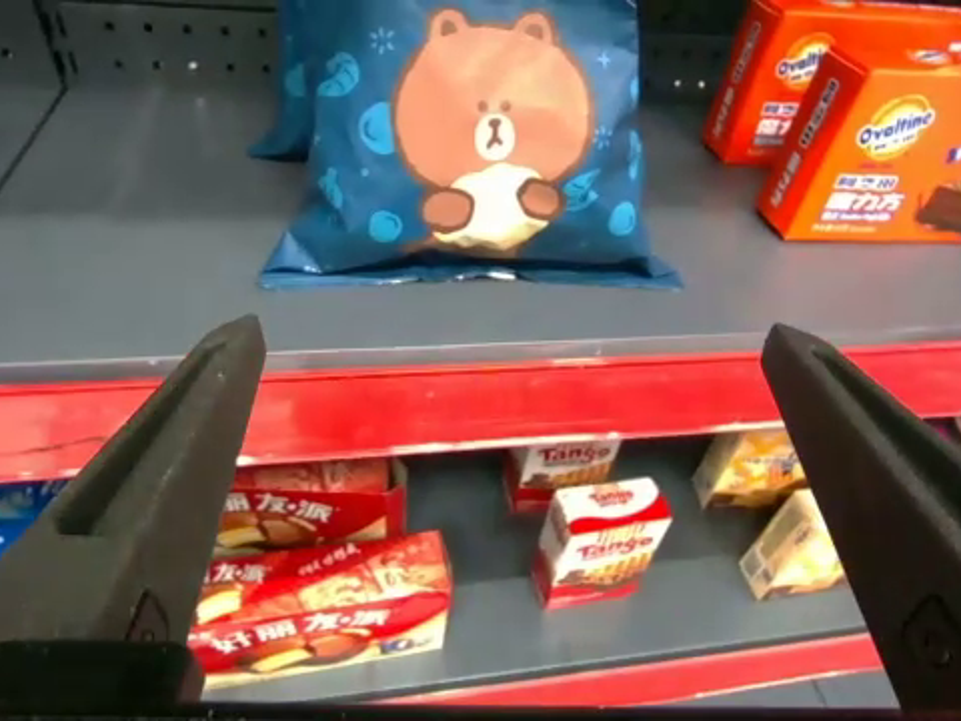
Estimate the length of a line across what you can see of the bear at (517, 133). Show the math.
Real span ≈ 8.3 cm
Edges: (397, 128), (591, 137)
Apparent span = √((591 − 397)² + (137 − 128)²) = 194 px
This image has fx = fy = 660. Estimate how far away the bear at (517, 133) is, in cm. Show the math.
Distance from the camera = focal length × real span / apparent span = 660 × 8.3 / 194 = 28.2 cm
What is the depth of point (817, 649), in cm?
66.8
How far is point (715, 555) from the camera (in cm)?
71.1
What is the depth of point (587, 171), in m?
0.286
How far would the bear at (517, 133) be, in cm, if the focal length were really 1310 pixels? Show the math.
Distance from the camera = focal length × real span / apparent span = 1310 × 8.3 / 194 = 56.0 cm
